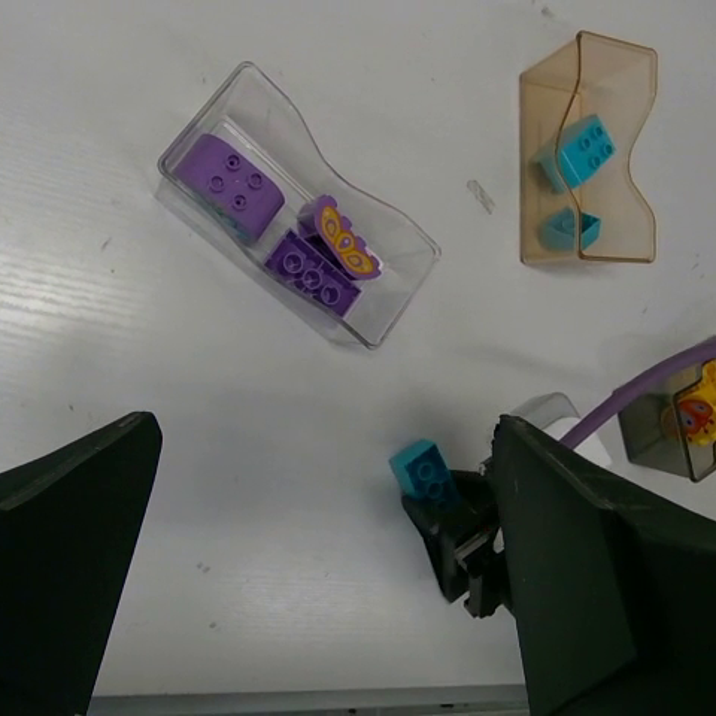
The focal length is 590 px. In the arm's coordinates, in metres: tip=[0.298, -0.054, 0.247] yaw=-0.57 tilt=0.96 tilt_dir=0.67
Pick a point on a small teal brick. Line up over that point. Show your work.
Small teal brick: at (586, 148)
Going straight down, the gripper lands at: (167, 389)
Gap right in the picture ≈ 0.297 m
Gap up in the picture ≈ 0.181 m
Picture right, in the arm's axes = (cos(yaw), sin(yaw)) = (cos(-0.57), sin(-0.57)) = (0.842, -0.540)
Picture up, in the arm's axes = (-sin(yaw), cos(yaw)) = (0.540, 0.842)
Move = gap right · picture right + gap up · picture up = 0.297 · (0.842, -0.540) + 0.181 · (0.540, 0.842) = (0.348, -0.008) m
Goal = tip + move = (0.298, -0.054) + (0.348, -0.008) = (0.646, -0.062) m
Length of the move = √(0.348² + (-0.008)²) = 0.348 m
Lined up already (within 0.02 m)? 0.348 ≥ 0.02, so no
